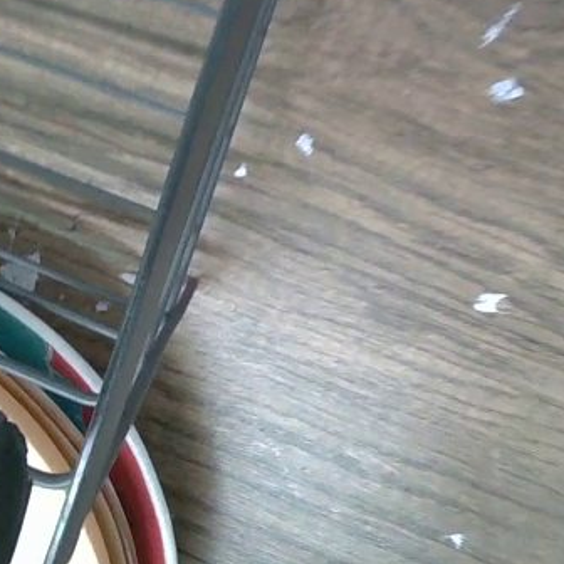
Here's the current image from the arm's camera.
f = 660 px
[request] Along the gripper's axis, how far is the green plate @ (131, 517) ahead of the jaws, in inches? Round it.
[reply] The forward distance from the fingertips along the approach axis to the green plate @ (131, 517) is 3 in.
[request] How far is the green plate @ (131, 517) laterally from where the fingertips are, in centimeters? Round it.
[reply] The lateral offset of the green plate @ (131, 517) from the gripper fingertips is 6 cm to the left.
